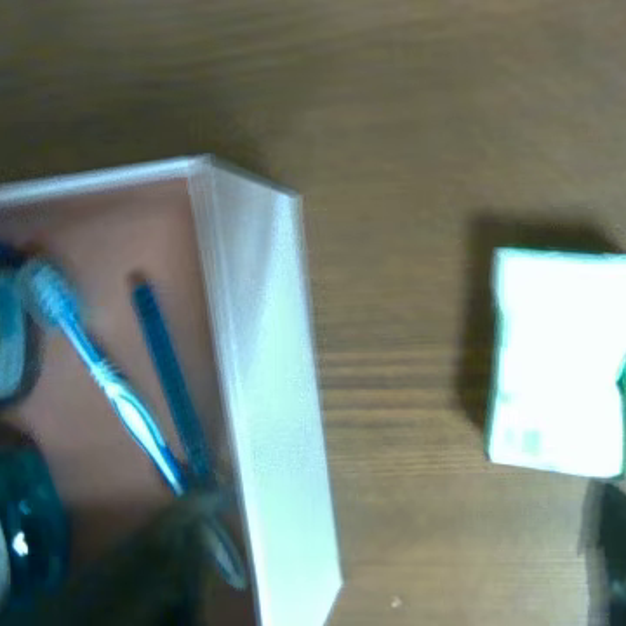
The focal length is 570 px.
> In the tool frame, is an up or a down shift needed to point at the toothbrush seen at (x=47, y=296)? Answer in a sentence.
Shift down.
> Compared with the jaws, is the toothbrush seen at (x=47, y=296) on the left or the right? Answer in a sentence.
For the toothbrush seen at (x=47, y=296), it's left.
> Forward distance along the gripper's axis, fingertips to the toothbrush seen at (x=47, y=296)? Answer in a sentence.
That'd be 17.3 cm.
